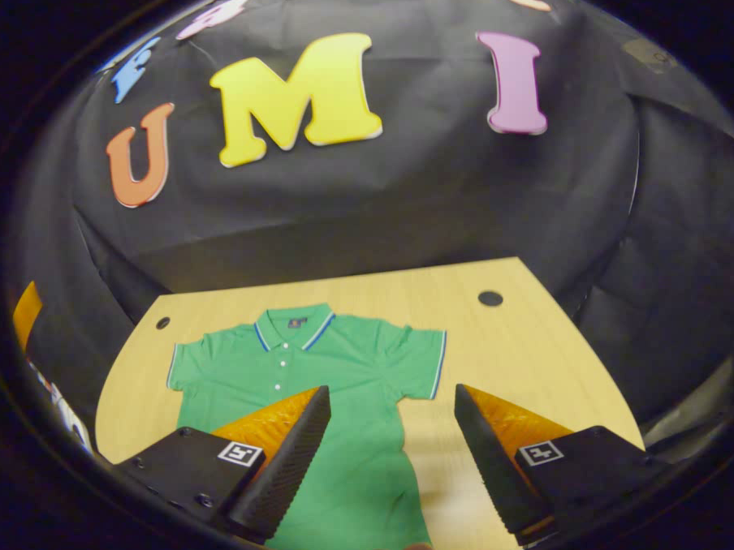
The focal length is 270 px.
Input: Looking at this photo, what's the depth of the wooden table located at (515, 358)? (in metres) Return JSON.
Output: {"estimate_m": 0.355}
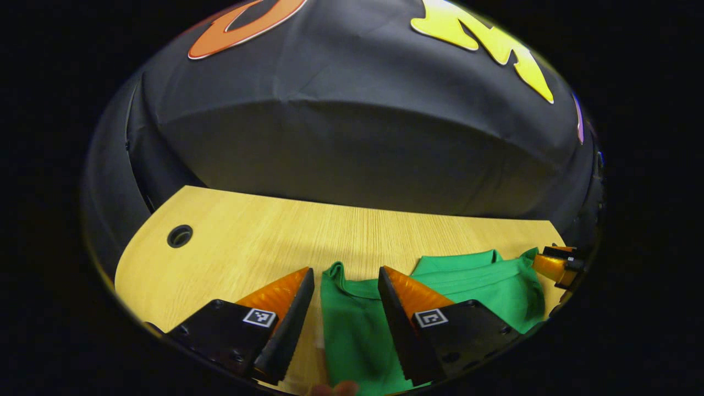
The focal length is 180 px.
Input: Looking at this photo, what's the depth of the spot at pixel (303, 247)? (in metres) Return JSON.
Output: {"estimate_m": 0.202}
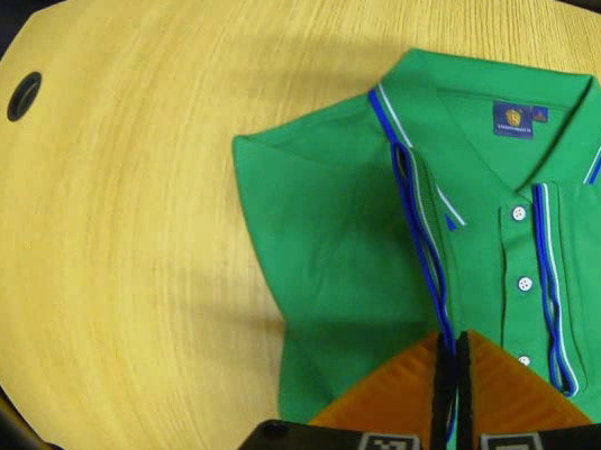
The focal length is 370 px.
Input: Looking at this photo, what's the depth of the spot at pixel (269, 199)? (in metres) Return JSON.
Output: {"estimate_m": 0.196}
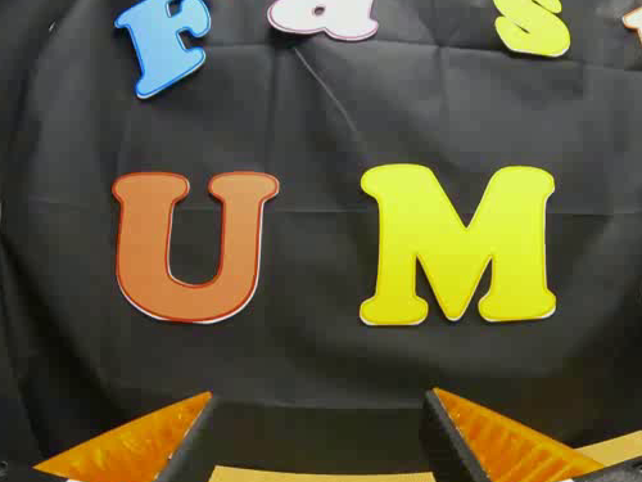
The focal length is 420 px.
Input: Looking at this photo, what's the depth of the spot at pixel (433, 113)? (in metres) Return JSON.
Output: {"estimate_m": 0.678}
